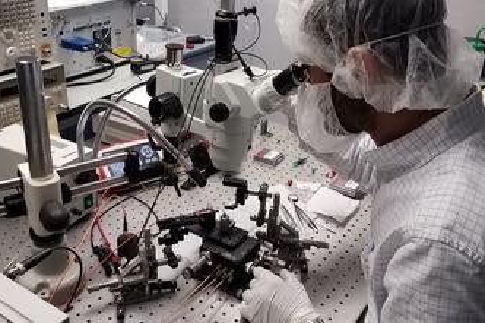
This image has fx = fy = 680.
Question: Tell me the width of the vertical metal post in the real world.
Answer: Probably around 31mm.

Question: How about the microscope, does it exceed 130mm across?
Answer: Yes

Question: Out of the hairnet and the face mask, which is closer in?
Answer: The hairnet, I think.

